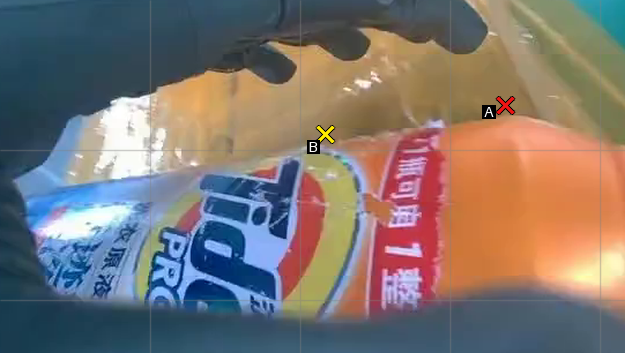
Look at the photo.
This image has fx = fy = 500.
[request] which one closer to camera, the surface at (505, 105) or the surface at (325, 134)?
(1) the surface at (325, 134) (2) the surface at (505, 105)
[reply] 2
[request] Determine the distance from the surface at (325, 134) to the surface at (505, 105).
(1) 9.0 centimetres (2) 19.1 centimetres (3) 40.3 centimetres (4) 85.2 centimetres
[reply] 1
